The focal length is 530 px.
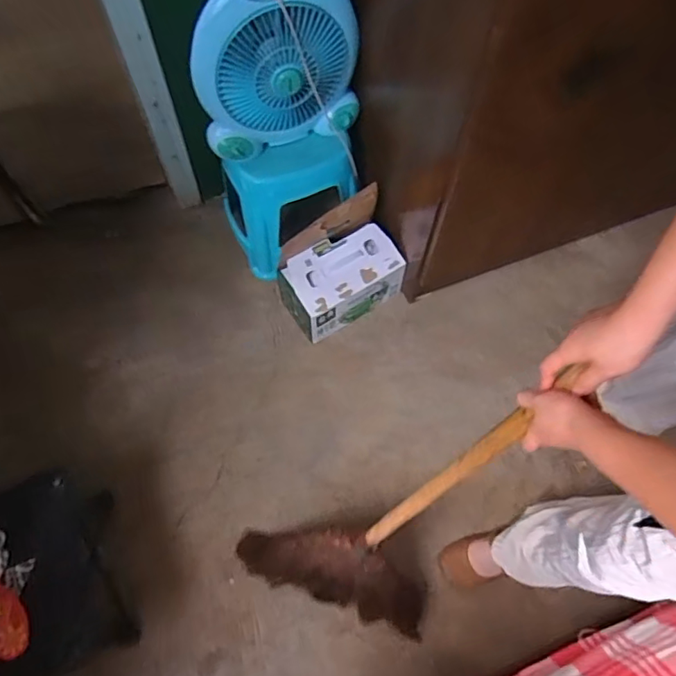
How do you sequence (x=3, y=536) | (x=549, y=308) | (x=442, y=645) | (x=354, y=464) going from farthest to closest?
(x=549, y=308), (x=354, y=464), (x=442, y=645), (x=3, y=536)

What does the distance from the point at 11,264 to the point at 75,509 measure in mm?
748

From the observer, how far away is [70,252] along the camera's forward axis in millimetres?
1496

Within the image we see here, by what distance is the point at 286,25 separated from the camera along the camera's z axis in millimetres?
984

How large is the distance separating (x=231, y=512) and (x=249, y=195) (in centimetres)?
74.9

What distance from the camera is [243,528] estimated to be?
1.20m

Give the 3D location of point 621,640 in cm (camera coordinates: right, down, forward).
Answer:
(39.7, 42.4, 74.2)

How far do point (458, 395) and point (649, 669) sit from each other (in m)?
0.69

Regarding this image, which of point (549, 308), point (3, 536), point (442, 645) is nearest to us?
point (3, 536)

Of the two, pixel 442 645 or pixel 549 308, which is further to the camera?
pixel 549 308

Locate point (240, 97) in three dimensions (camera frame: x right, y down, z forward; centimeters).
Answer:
(-19.7, -48.6, 106.4)

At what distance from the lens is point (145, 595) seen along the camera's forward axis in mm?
1085

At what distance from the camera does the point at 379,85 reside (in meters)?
1.14

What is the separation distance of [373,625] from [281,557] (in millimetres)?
241

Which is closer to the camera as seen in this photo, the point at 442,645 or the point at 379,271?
the point at 442,645

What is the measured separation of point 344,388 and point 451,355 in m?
0.29

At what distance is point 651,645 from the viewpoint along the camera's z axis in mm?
714

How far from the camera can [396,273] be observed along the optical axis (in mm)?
1344

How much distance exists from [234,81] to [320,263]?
43.4cm

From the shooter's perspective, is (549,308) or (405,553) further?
(549,308)

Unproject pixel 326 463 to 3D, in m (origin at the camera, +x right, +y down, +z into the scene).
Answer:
(-0.026, 0.297, 1.253)

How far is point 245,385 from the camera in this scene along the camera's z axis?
4.282 ft

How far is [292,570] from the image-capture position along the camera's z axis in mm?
1085
